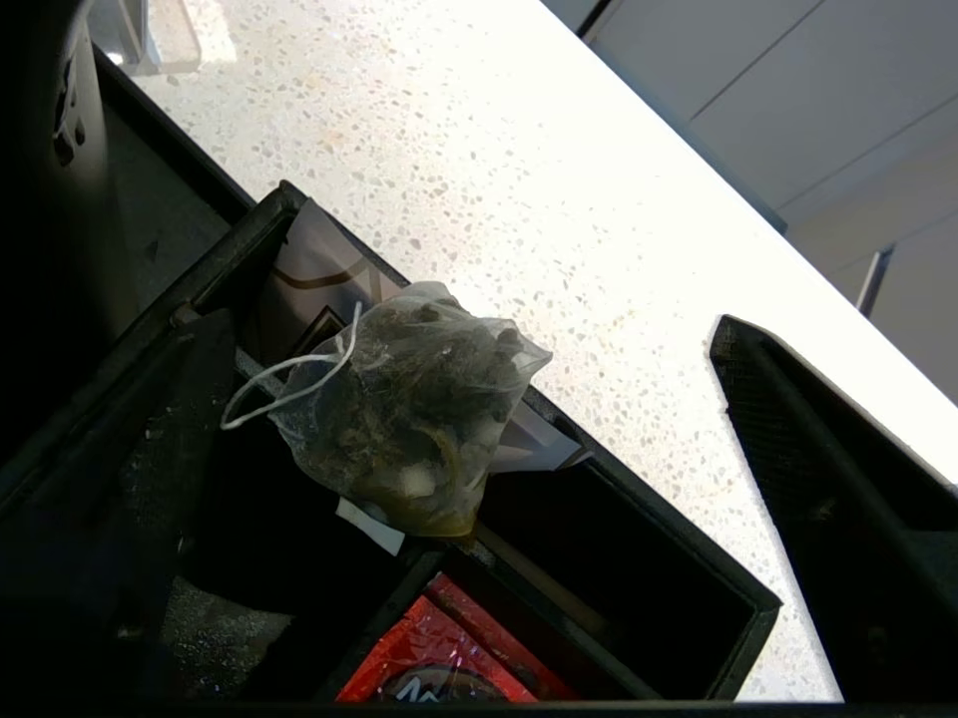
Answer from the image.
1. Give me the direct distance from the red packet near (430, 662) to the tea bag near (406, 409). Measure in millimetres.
About 85 millimetres.
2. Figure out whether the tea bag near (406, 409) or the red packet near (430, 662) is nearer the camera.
The tea bag.
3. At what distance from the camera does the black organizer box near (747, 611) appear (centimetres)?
About 16.6 centimetres.
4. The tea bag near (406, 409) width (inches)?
About 1.6 inches.
